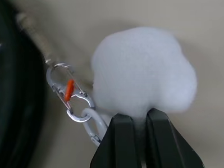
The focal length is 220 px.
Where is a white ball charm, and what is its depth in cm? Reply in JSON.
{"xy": [142, 72], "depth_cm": 8.8}
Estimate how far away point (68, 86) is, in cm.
10.5
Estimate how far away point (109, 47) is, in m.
0.094
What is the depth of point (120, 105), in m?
0.086
